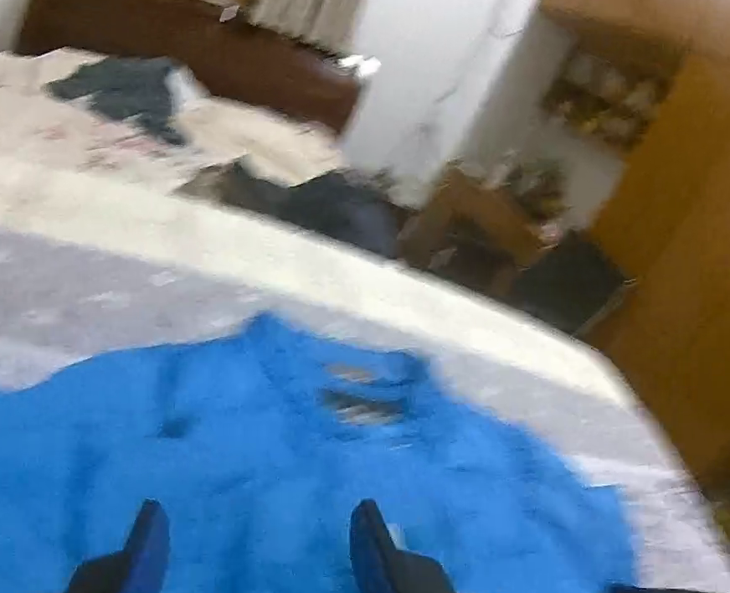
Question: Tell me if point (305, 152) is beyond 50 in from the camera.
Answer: Yes.

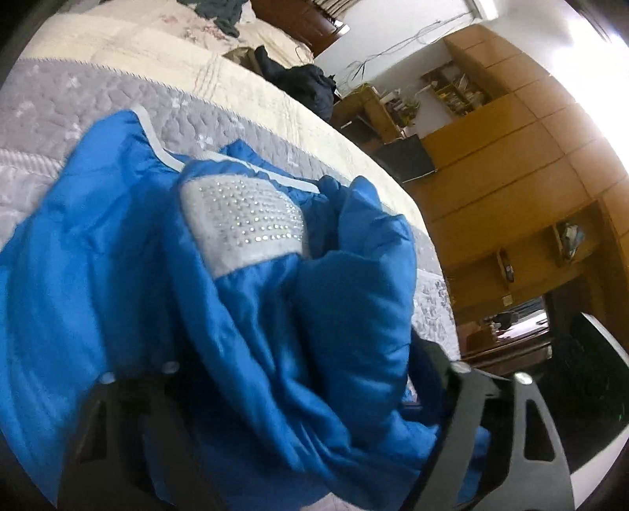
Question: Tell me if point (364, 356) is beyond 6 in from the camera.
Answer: No.

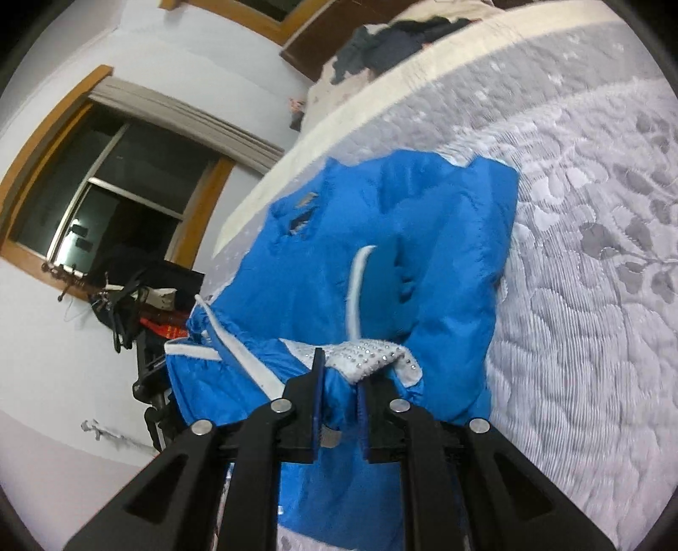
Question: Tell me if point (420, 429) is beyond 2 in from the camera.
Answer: Yes.

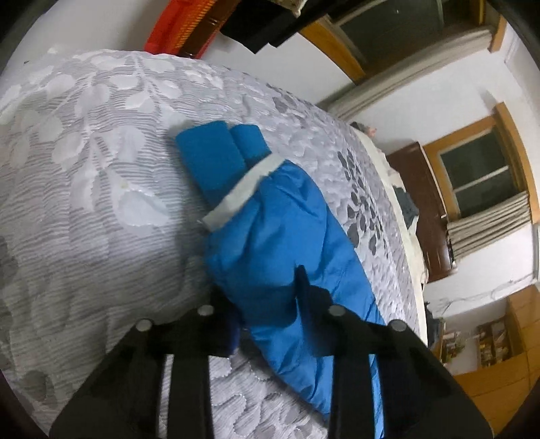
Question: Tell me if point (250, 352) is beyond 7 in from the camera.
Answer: No.

